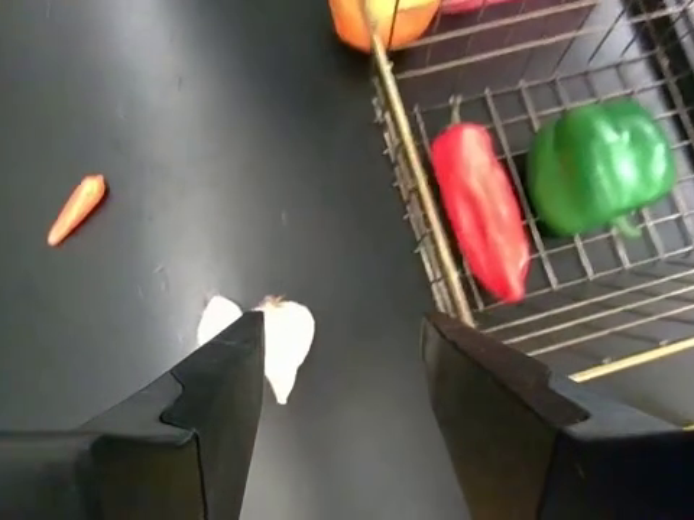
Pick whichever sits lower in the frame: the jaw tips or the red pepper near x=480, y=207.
the jaw tips

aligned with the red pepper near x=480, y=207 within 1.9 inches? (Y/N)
N

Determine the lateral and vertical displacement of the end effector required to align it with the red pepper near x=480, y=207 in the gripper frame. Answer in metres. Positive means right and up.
[0.101, -0.023]

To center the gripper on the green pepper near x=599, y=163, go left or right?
right

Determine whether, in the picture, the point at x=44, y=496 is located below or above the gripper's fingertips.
below

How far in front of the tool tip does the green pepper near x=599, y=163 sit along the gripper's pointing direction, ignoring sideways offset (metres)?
0.182

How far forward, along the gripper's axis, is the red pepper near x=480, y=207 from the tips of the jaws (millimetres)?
206

